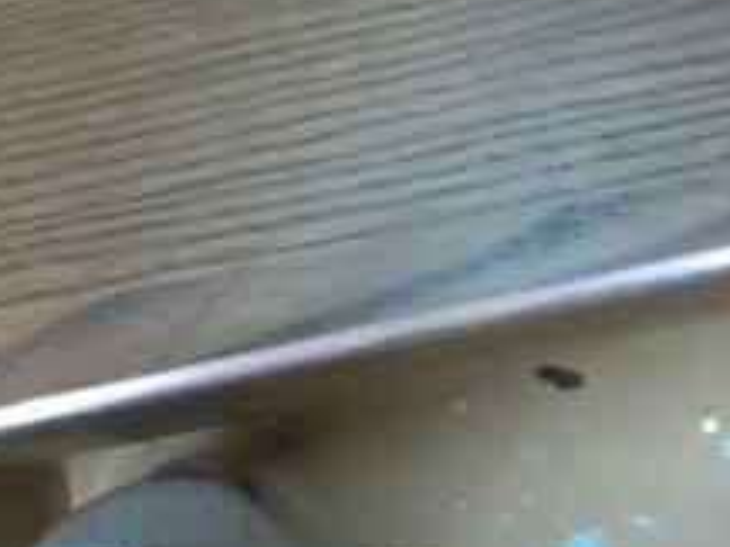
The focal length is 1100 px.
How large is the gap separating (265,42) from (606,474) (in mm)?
118

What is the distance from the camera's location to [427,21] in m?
0.25

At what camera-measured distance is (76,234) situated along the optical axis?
0.24 m

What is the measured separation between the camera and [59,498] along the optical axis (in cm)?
20.7

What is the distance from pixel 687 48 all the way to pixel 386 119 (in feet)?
0.22

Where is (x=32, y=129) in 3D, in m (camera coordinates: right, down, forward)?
(-0.077, -0.033, 0.245)

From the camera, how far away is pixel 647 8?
0.807ft

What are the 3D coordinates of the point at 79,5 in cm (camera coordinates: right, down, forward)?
(-6.7, -6.3, 25.0)

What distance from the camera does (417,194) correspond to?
240 mm

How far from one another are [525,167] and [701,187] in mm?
36

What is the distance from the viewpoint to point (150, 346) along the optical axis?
23.6 cm

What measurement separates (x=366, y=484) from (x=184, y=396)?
0.311ft

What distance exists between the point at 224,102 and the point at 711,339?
11.5 cm

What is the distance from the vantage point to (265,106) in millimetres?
245

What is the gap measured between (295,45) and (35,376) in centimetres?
9.4

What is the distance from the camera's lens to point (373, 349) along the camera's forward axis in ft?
0.46

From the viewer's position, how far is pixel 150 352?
0.775ft

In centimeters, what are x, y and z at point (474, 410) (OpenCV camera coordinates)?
(2.2, 2.8, 23.1)
